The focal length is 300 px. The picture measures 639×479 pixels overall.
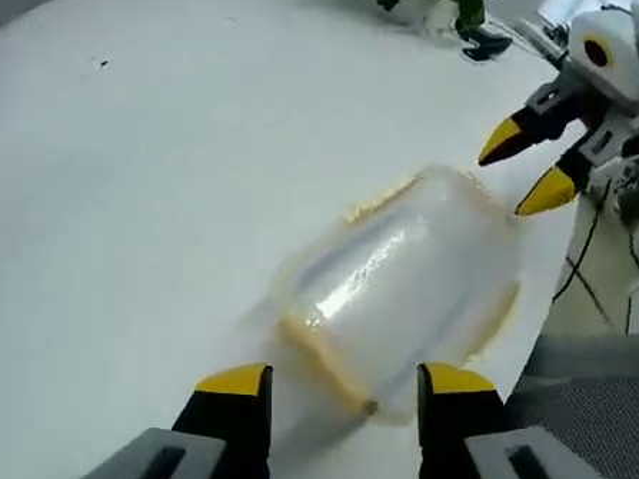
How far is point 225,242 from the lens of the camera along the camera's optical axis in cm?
22.2

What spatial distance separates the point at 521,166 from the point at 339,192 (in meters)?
0.320

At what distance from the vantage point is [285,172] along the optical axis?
0.265 metres

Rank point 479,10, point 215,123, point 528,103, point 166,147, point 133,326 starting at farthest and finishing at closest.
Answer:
point 479,10, point 215,123, point 166,147, point 528,103, point 133,326

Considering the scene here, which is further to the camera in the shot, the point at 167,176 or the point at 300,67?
the point at 300,67

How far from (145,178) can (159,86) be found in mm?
133

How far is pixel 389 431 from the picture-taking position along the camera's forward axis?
0.185 metres

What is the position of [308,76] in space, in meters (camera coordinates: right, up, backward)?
(-0.019, 0.203, -0.342)

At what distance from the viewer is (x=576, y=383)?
18.7 cm

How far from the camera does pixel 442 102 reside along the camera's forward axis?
0.399 metres

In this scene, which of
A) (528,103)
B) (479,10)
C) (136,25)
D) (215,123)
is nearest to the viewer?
(528,103)

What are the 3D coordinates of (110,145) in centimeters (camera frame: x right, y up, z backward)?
(-20.6, 8.6, -23.2)

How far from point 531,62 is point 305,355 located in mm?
1266

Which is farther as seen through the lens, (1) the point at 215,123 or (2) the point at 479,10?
(2) the point at 479,10

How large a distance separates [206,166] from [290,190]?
79 mm

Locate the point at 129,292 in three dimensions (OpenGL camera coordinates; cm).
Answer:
(-13.8, -3.9, -18.5)

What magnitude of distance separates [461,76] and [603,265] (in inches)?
97.99

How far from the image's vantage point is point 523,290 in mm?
275

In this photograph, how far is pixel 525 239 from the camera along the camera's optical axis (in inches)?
12.28

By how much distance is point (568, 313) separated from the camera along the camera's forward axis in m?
1.366

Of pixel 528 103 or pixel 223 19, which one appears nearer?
pixel 528 103

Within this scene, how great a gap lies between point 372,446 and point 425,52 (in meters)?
0.619

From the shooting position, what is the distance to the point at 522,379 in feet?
0.795
